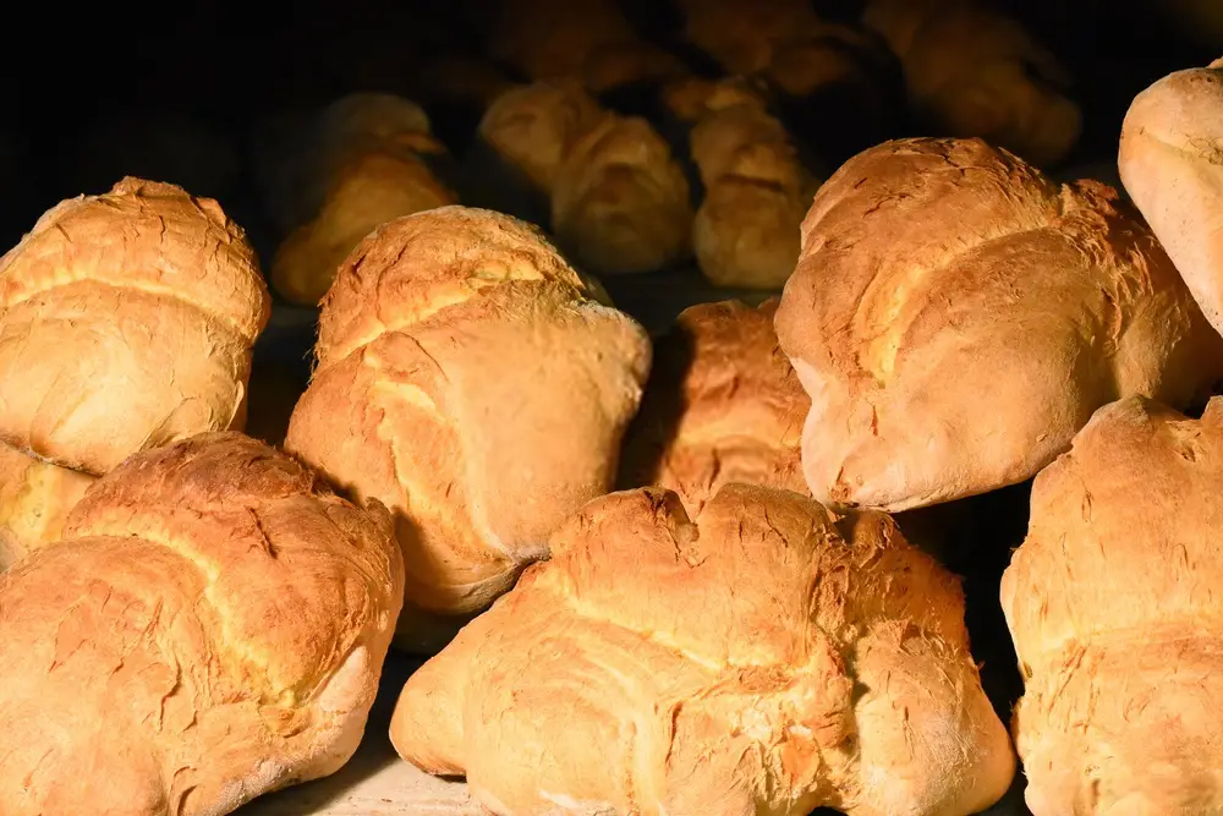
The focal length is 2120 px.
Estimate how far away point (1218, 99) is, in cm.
107.0
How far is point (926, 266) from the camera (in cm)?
109.9
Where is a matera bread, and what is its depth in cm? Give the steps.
Position in the image: (469, 398)
Opposite edges: (450, 633), (461, 207)
Apparent size = √((461 - 450)² + (633 - 207)²) = 426 px
True size ≈ 23.0 cm
Distance from the camera = focal length · true size / apparent size = 2120 · 23.0 / 426 = 114.5 cm
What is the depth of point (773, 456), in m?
1.18
